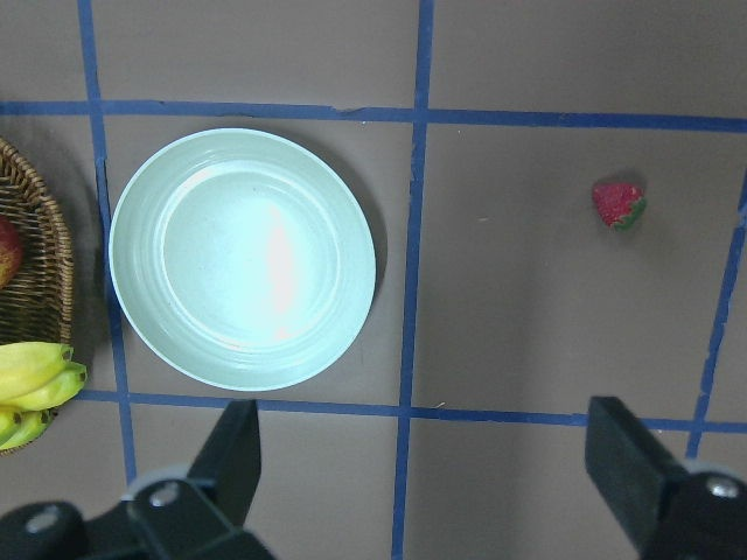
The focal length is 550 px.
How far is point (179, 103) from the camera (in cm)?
39.4
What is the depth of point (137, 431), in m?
0.468
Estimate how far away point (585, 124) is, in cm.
38.4
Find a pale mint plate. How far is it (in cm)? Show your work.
Position in the image: (242, 265)
Edges: (110, 259), (374, 259)
Apparent size = 374 - 110 = 264 px
Physical size ≈ 19.3 cm
Distance = focal length * physical size / apparent size = 550 * 19.3 / 264 = 40.2 cm
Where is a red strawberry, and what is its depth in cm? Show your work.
Position in the image: (621, 203)
Edges: (597, 206), (644, 206)
Apparent size = 644 - 597 = 47 px
Physical size ≈ 3.0 cm
Distance = focal length * physical size / apparent size = 550 * 3.0 / 47 = 35.1 cm
